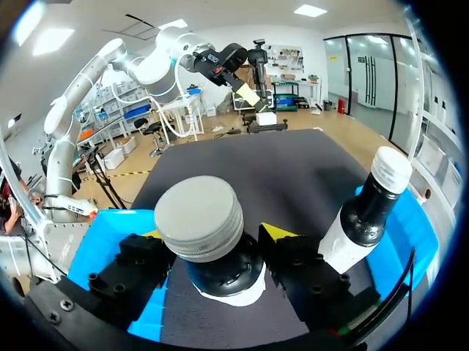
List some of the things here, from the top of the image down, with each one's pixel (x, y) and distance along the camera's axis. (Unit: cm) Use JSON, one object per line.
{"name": "blue plastic bin", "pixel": [192, 91], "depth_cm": 266.0}
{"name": "white box", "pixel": [140, 93], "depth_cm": 333.1}
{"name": "white table", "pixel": [314, 98], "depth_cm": 371.3}
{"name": "white table", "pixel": [194, 101], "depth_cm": 216.7}
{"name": "red fire extinguisher", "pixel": [341, 109], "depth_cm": 306.7}
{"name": "blue plastic bin", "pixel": [143, 109], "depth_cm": 345.3}
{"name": "white storage bin", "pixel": [211, 112], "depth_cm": 373.4}
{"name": "white box", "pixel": [262, 118], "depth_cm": 228.6}
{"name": "black stool", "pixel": [141, 123], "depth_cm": 219.9}
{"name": "white storage bin", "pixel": [130, 145], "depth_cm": 265.1}
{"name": "white storage bin", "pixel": [114, 158], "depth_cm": 219.9}

